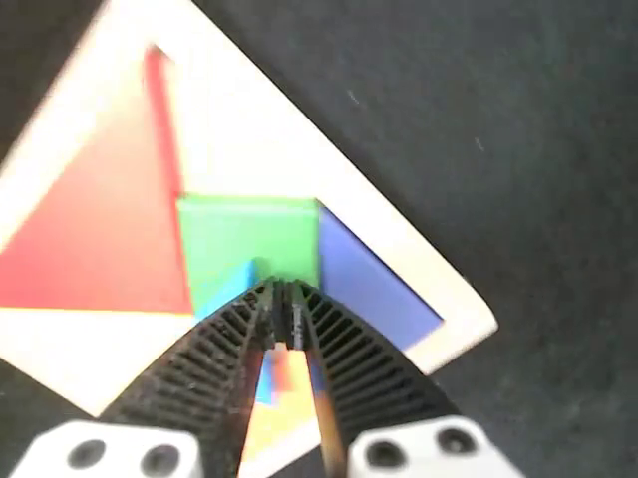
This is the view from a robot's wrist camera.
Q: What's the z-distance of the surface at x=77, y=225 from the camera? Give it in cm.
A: That's 12.2 centimetres.
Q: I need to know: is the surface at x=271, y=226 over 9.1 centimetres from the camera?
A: yes
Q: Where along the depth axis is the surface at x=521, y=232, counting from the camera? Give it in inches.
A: Close to 4.9 inches.
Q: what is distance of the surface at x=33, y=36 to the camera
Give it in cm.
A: Roughly 10.5 centimetres.
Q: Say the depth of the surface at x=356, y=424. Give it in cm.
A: Maybe 8.1 centimetres.
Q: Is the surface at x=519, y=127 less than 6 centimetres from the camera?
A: no
